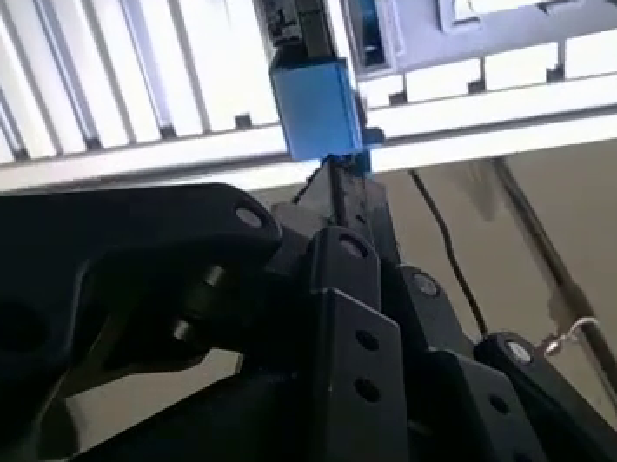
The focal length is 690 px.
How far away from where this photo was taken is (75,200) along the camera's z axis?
95 mm

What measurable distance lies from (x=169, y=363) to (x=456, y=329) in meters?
0.048

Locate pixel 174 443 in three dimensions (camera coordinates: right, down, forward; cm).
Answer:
(-1.4, 2.3, 7.4)

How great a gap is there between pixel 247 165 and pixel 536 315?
1.207 m

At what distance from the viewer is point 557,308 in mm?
545

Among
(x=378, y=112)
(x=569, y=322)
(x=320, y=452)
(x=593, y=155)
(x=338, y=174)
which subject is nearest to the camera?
(x=320, y=452)

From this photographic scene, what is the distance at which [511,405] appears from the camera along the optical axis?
0.095 meters

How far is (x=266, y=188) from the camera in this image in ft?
1.236

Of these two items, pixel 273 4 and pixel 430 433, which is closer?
pixel 430 433

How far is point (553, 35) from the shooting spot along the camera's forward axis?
12.37 inches

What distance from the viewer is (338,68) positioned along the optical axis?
0.559ft

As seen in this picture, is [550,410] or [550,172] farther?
[550,172]

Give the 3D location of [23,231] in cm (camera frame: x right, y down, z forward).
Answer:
(-3.5, 0.0, 8.5)

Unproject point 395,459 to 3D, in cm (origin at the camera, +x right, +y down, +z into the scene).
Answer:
(1.0, 2.5, 7.6)

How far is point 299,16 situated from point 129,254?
3.78 inches

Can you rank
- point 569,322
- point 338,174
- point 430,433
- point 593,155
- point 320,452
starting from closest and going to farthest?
point 320,452 < point 430,433 < point 338,174 < point 569,322 < point 593,155

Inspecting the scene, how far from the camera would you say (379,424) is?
3.16 inches

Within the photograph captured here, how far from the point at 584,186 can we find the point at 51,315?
130.0 centimetres

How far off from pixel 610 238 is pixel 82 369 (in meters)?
1.365

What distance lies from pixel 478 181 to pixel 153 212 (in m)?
1.214

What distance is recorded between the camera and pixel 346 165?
162mm

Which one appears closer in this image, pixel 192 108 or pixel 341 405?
pixel 341 405

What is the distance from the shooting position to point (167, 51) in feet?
1.109
